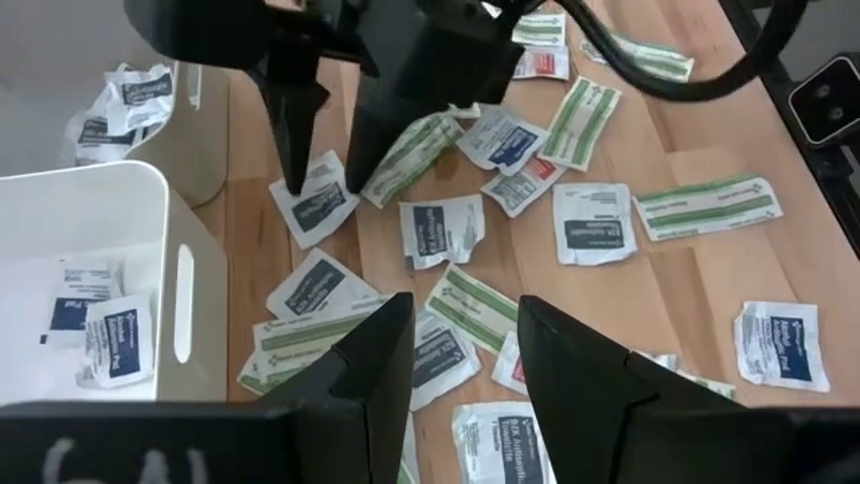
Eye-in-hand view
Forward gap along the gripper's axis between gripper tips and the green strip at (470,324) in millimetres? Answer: Estimated 132 mm.
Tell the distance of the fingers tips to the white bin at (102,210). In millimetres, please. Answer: The gap is 235 mm.
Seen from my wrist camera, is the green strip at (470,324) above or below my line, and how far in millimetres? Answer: 78 mm down in the tool frame.
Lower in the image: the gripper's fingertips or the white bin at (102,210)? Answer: The gripper's fingertips are lower in the image.
